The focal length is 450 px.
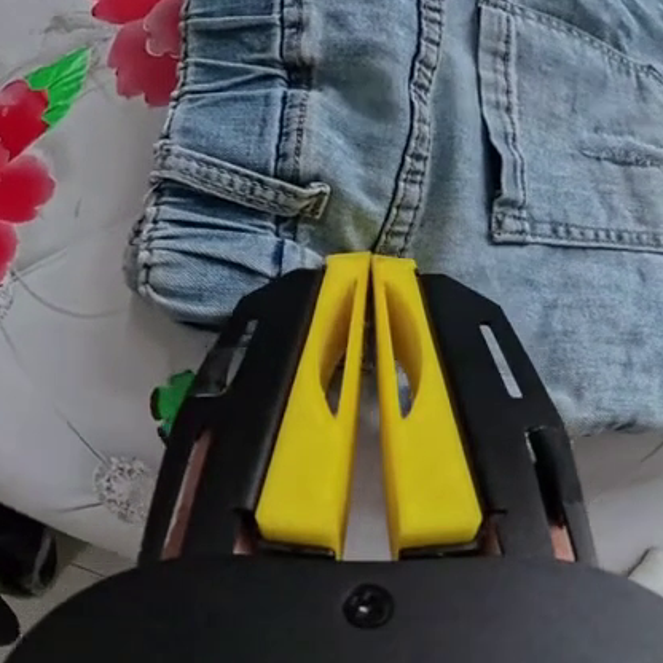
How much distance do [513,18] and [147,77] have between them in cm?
17.7

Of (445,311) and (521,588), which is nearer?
(521,588)

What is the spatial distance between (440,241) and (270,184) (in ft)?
0.218

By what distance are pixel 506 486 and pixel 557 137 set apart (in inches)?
6.53

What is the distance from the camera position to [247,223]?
14.9cm

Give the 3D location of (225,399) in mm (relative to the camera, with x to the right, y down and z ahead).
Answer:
(-20, 13, 84)

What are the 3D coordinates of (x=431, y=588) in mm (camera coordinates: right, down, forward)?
(12, 34, 53)

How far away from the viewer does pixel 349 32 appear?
14.8 cm

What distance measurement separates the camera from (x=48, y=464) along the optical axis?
0.175m

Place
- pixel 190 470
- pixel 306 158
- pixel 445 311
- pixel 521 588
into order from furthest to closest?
pixel 306 158
pixel 445 311
pixel 190 470
pixel 521 588

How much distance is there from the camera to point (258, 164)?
5.77 inches

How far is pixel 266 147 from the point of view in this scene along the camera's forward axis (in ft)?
0.483

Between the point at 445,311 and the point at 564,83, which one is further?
the point at 564,83

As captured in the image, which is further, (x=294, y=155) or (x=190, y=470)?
(x=294, y=155)

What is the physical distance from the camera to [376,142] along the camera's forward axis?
15.4 centimetres

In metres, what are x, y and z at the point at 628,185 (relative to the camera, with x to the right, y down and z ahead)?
(0.138, -0.064, 0.172)

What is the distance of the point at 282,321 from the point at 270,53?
11.3 cm

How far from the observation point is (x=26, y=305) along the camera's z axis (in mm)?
176

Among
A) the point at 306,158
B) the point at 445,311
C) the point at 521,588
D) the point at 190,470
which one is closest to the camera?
the point at 521,588

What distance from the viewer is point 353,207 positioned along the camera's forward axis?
153 mm

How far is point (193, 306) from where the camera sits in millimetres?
146

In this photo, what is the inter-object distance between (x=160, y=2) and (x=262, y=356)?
0.205 metres

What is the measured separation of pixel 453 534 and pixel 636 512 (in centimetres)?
18.4
